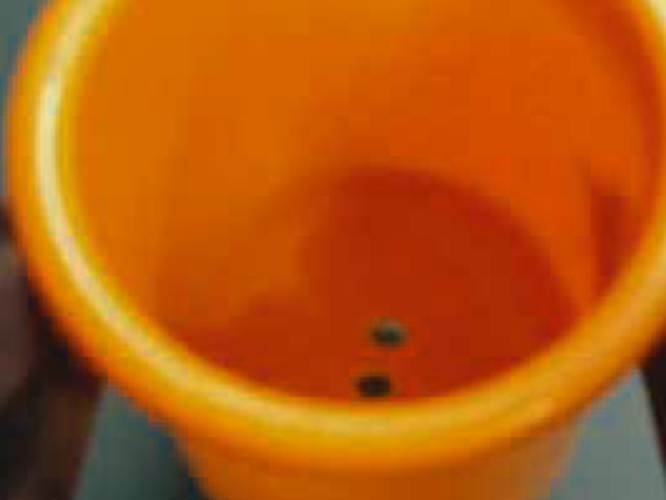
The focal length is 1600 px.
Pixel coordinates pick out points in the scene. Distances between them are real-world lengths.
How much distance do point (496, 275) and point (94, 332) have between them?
5.9 cm

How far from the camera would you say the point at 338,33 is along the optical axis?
0.146 m

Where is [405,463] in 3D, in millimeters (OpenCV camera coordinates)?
(5, 14, 108)

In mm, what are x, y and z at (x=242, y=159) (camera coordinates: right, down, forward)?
(-9, -9, 154)

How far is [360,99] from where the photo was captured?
0.153 m

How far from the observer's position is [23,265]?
0.388 ft

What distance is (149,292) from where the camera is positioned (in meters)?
0.145

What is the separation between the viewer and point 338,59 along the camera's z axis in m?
0.149

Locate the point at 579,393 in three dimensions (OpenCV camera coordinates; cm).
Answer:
(1.7, 1.0, 11.1)

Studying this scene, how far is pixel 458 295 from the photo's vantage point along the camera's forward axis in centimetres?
16.4

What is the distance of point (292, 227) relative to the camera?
0.530 ft

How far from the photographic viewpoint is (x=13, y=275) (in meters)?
0.116

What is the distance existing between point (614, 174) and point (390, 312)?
0.119 feet

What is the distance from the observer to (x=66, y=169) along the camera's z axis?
11.9 cm

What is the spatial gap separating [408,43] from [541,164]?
0.017 meters

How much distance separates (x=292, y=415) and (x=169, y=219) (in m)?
0.043

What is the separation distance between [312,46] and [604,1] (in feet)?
0.099
